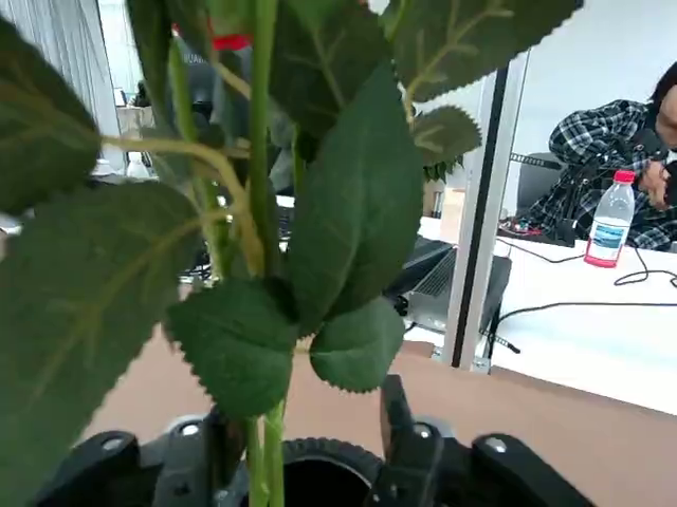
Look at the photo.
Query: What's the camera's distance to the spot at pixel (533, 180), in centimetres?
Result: about 177.9 centimetres
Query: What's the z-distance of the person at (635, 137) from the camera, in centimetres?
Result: about 138.2 centimetres
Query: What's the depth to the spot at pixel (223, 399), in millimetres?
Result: about 85 millimetres
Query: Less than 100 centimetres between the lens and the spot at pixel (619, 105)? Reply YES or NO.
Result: NO
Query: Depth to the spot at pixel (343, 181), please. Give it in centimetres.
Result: about 7.8 centimetres
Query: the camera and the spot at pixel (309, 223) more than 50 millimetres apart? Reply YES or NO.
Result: YES
